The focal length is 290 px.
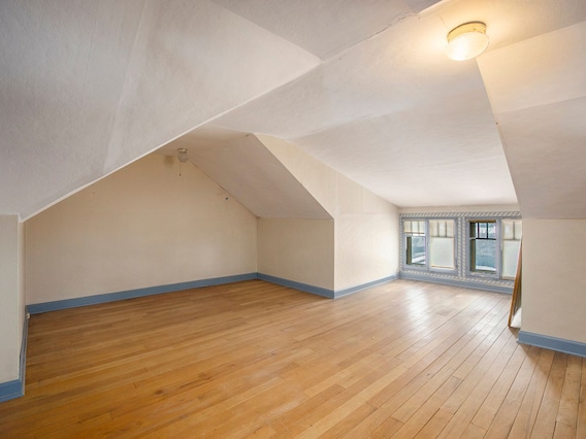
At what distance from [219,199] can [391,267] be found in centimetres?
394

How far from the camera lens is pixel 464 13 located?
156cm

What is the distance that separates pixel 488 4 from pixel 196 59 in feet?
4.94

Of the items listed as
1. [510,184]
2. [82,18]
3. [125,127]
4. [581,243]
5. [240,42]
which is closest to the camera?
[82,18]

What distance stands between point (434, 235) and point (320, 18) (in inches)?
228

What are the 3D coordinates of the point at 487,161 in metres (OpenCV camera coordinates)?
(2.40, -0.72, 3.66)

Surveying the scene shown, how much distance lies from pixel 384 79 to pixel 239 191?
389cm

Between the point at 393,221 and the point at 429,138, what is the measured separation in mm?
3312

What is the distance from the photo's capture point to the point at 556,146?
239cm

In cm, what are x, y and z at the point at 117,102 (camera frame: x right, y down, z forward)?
(-95, -63, 156)

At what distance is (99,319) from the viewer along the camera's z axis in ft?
12.8

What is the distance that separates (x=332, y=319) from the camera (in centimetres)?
398

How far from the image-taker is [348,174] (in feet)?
16.4

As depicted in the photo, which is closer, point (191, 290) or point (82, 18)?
point (82, 18)

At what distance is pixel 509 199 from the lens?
4921 millimetres

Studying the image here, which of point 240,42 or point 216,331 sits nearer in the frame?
point 240,42

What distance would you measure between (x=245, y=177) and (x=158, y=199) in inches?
64.0

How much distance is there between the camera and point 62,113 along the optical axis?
1505mm

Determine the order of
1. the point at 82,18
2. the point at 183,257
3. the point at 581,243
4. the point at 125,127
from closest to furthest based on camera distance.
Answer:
the point at 82,18
the point at 125,127
the point at 581,243
the point at 183,257

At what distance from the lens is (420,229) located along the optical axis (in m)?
6.46

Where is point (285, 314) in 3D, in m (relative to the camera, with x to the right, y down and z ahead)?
(-0.12, 1.37, 4.19)

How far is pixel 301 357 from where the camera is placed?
2.94m

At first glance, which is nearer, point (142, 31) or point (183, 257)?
point (142, 31)
